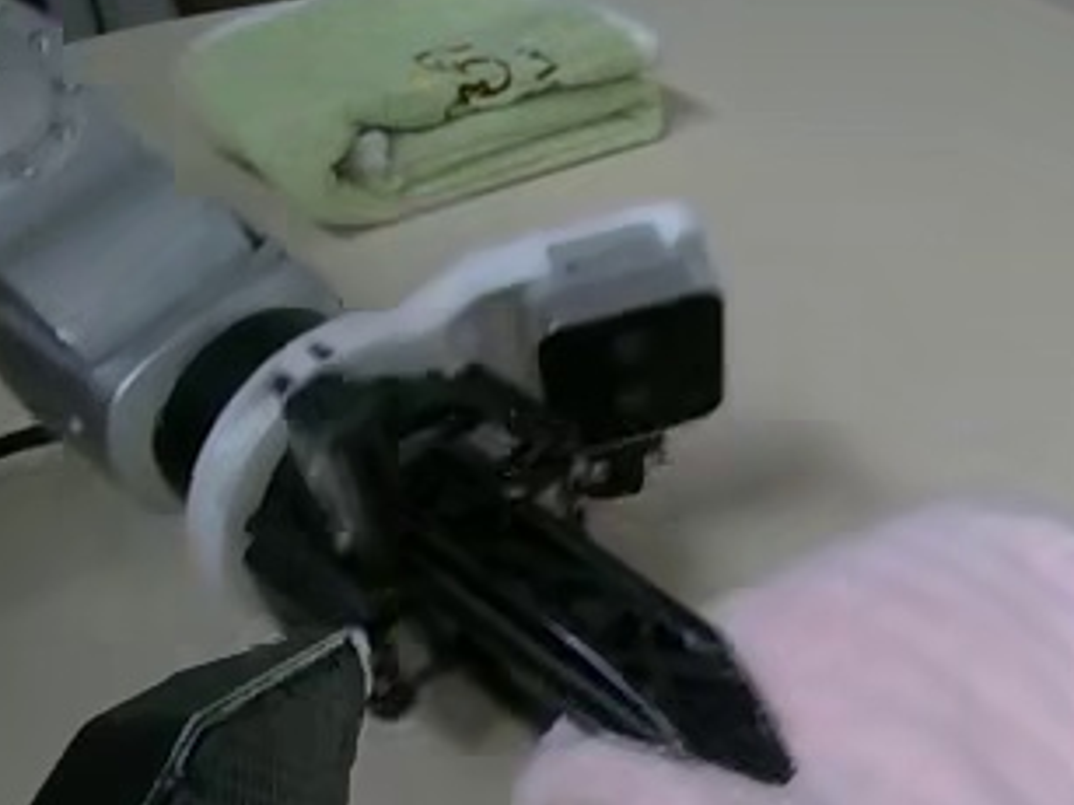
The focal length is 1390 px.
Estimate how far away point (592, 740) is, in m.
0.255
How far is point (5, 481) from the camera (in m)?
0.368
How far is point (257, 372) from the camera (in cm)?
26.3
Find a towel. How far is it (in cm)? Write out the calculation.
Location: (390, 99)
Opposite edges: (217, 140), (647, 43)
Size in the image = √((647 − 217)² + (140 − 43)²) = 441 px
Actual size ≈ 16.4 cm
Distance from the camera = focal length × actual size / size in the image = 1390 × 16.4 / 441 = 51.7 cm
